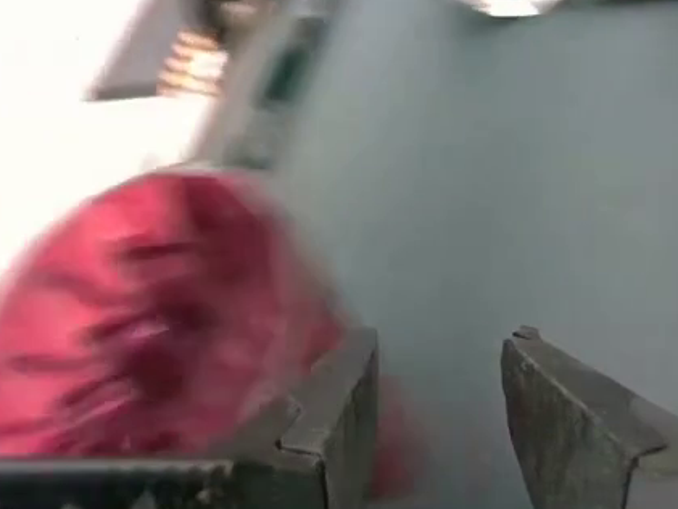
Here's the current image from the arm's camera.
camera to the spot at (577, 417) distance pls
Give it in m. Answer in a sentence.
The range from the camera to the spot at (577, 417) is 0.067 metres.
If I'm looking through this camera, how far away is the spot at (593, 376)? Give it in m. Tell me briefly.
The depth of the spot at (593, 376) is 0.076 metres.
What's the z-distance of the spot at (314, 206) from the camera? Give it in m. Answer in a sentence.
The camera sees the spot at (314, 206) at a depth of 0.285 metres.
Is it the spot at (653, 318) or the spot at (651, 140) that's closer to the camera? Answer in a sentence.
Out of the spot at (653, 318) and the spot at (651, 140), closest to the camera is the spot at (653, 318).
